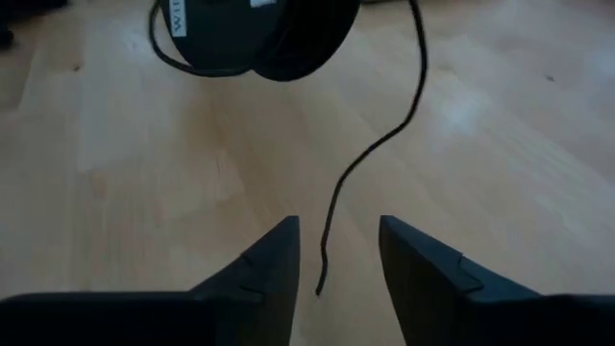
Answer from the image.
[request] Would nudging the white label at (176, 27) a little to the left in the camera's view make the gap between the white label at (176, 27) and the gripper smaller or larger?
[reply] Larger.
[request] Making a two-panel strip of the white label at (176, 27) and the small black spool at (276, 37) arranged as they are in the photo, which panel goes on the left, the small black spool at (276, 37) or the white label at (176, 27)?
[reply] The white label.
